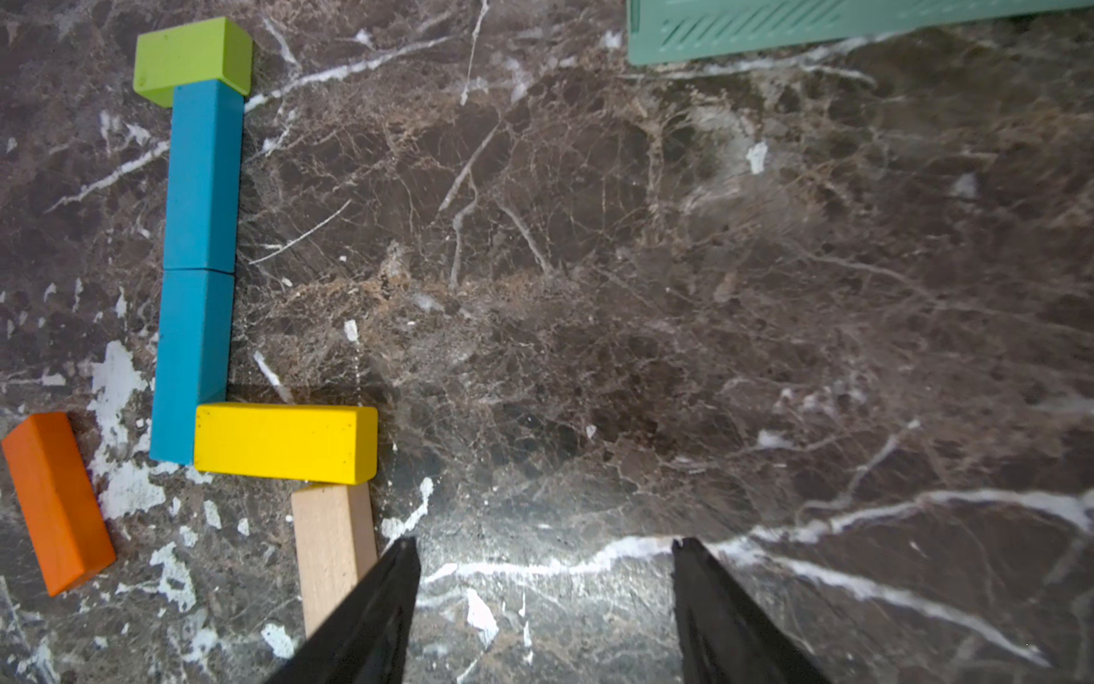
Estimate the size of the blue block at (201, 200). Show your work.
Physical size ~ 8.8 cm
Edge pixels: (198, 268), (209, 80)
Apparent size = sqrt((209 - 198)**2 + (268 - 80)**2) = 188 px
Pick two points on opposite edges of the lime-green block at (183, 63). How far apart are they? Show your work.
Physical size ~ 6.4 cm
Edge pixels: (134, 71), (251, 54)
Apparent size = sqrt((251 - 134)**2 + (71 - 54)**2) = 118 px
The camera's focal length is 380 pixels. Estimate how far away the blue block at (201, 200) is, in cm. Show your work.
Distance from the camera = focal length * physical size / apparent size = 380 * 8.8 / 188 = 17.8 cm
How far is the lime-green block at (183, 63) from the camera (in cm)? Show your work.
Distance from the camera = focal length * physical size / apparent size = 380 * 6.4 / 118 = 20.6 cm
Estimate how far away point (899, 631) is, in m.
0.132
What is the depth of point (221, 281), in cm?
19.5
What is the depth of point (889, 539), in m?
0.134
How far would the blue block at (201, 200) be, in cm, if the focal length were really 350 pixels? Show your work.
Distance from the camera = focal length * physical size / apparent size = 350 * 8.8 / 188 = 16.4 cm
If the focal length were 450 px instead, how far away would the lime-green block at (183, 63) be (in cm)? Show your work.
Distance from the camera = focal length * physical size / apparent size = 450 * 6.4 / 118 = 24.4 cm
